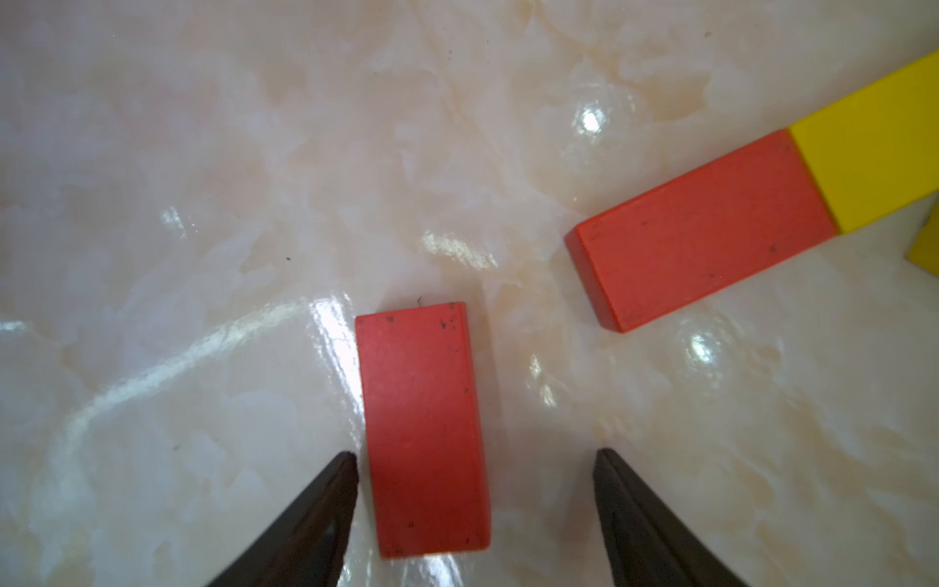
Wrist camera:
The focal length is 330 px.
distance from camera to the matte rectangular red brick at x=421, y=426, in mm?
88 mm
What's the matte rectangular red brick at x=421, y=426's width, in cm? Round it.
3 cm
